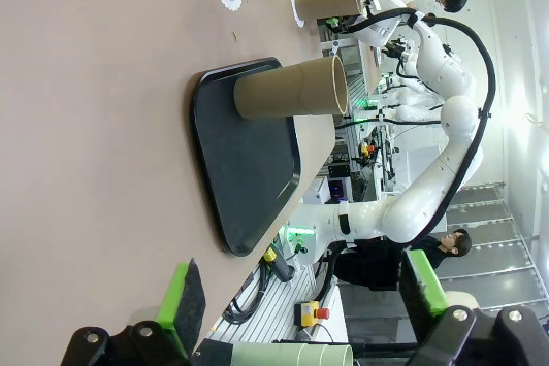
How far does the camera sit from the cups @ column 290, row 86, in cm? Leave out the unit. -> 51.4
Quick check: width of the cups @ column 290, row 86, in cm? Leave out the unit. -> 7.1
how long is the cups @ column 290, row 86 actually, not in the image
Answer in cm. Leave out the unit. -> 17.2
